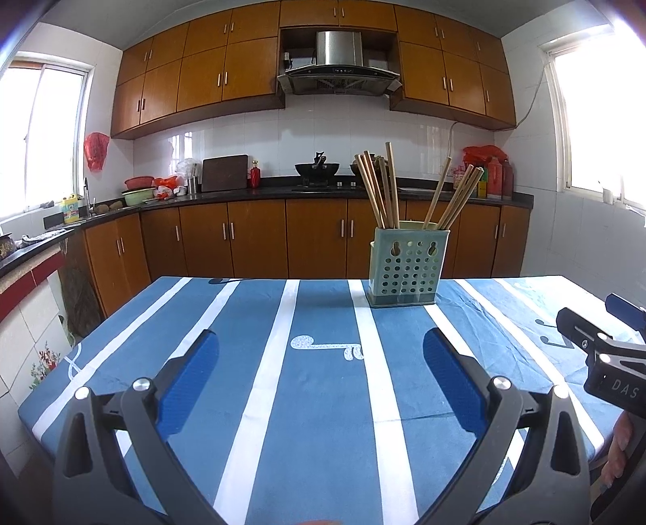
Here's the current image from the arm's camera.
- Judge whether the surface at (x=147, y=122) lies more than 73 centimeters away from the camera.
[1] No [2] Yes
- 2
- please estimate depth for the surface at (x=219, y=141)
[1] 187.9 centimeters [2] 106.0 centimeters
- 1
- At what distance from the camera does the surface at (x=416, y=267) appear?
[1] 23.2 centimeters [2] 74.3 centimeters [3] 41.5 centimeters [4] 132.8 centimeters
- 3
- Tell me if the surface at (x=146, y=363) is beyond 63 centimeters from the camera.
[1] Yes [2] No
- 2
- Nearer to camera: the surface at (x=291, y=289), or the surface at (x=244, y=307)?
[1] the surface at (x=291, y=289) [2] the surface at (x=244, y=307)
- 2
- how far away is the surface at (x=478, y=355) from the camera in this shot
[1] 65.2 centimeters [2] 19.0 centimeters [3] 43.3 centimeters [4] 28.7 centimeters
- 4
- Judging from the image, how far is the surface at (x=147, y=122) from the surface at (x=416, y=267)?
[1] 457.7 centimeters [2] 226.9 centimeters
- 2
